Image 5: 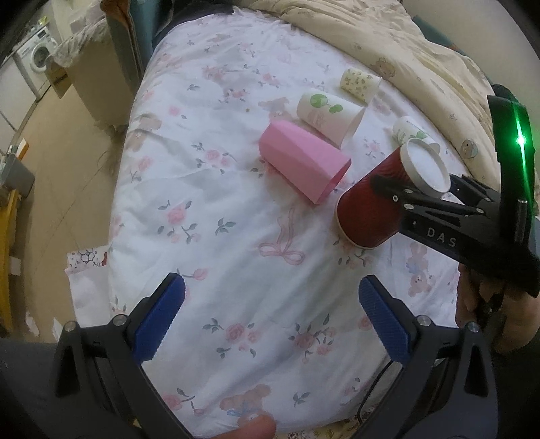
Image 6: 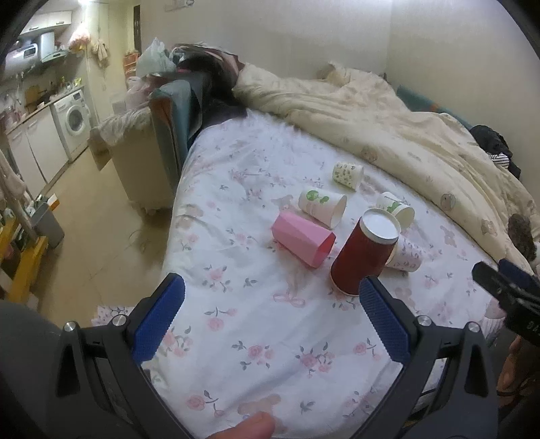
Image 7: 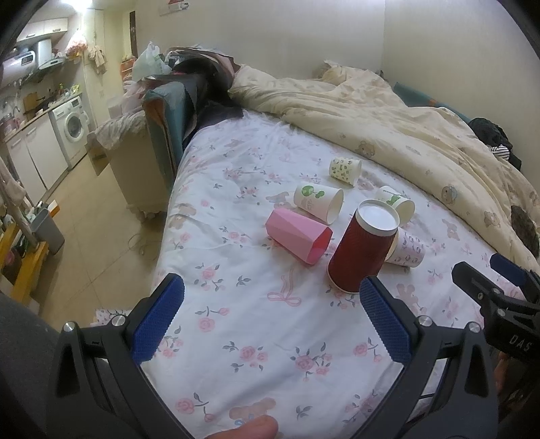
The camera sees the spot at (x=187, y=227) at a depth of 34.3cm.
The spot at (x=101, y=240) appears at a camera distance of 88.7cm.
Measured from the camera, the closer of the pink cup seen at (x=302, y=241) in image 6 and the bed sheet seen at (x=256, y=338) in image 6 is the bed sheet.
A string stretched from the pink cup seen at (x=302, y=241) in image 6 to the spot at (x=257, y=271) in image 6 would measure 8.5cm.
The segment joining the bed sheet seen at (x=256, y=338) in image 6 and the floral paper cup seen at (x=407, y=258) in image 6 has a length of 27.4cm.
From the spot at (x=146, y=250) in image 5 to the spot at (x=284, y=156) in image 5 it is 17.1cm.
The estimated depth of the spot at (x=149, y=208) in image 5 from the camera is 19.3cm.
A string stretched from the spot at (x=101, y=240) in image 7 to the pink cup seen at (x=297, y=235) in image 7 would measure 117.3cm.
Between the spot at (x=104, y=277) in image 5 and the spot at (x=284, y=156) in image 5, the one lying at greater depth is the spot at (x=104, y=277) in image 5.
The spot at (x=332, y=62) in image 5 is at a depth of 37.6cm.
